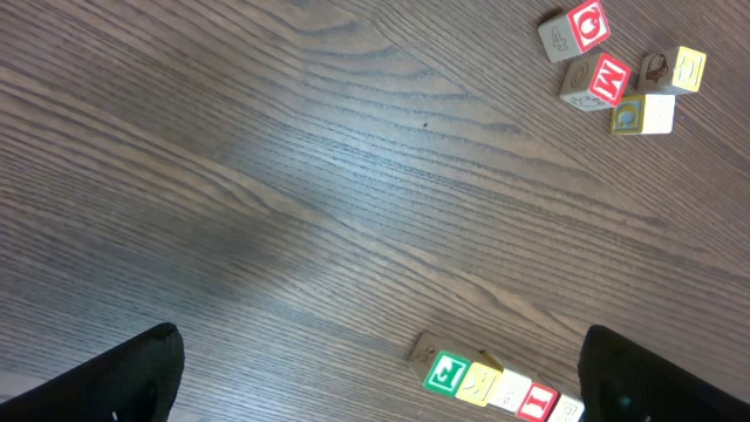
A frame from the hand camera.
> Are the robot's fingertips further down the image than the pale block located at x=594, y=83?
yes
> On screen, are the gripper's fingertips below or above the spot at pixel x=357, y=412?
above
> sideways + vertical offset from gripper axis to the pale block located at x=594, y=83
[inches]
6.2in to the right / 1.4in up
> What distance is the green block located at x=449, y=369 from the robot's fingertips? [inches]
roughly 7.9in
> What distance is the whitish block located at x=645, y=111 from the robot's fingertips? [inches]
roughly 12.1in
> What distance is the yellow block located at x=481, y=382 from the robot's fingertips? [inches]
roughly 8.7in
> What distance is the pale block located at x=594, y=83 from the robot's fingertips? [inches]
roughly 10.6in
